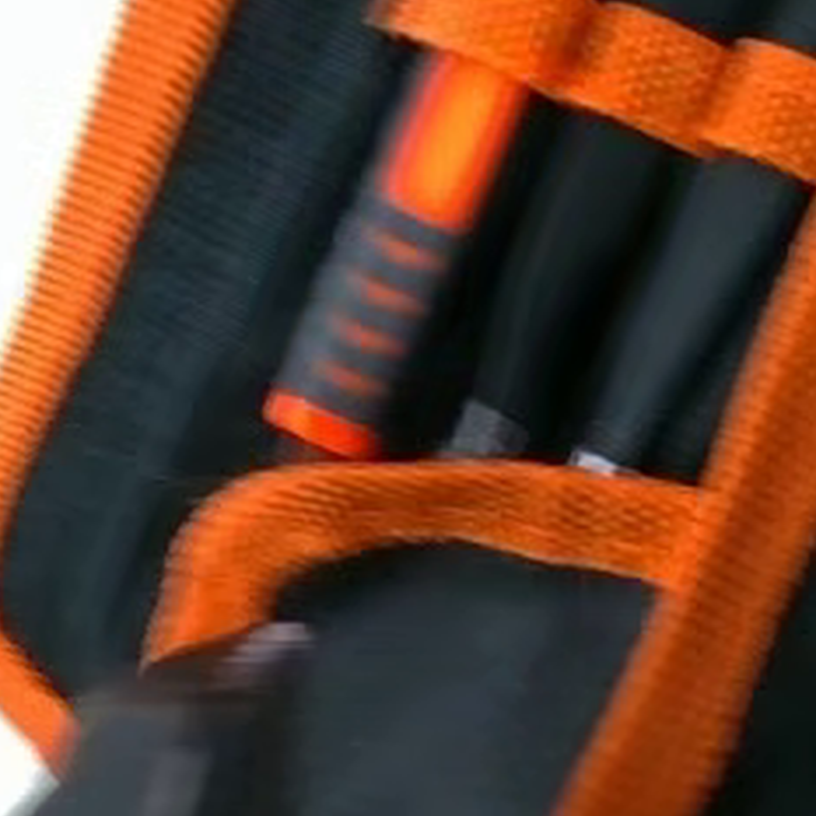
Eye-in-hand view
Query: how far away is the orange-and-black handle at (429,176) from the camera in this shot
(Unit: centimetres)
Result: 12.2 centimetres
